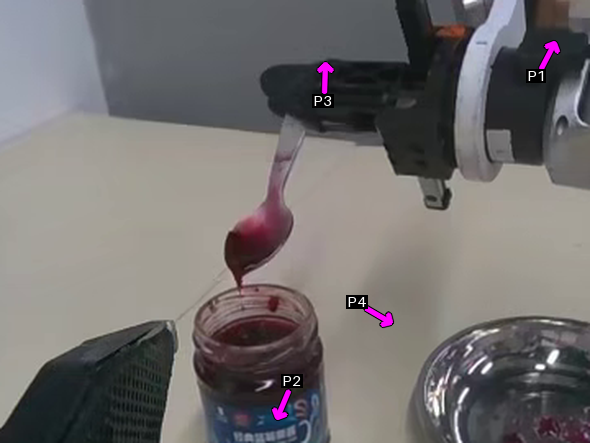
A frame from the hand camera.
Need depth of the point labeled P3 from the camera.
~29.6 cm

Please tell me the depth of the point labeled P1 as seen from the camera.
~24.7 cm

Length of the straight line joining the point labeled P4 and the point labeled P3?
~16.7 cm

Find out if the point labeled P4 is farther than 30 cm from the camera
yes

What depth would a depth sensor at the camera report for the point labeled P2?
~25.9 cm

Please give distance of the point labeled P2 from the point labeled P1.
~18.4 cm

